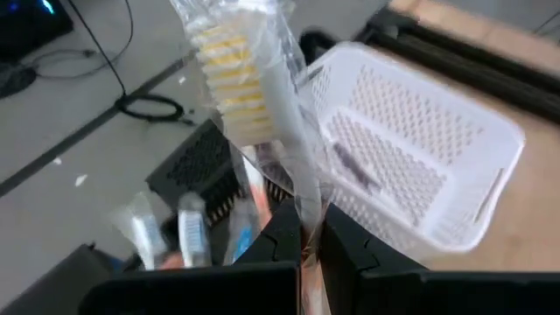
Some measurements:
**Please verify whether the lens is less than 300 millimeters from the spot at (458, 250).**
yes

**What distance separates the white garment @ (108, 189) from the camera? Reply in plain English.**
The camera can't see the white garment from here.

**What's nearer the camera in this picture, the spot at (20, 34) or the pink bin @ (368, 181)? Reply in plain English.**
The camera can't see the pink bin from here.

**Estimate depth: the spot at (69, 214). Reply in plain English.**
1164 millimeters, roughly.

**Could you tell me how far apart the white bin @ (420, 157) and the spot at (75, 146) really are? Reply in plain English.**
1537 millimeters or so.

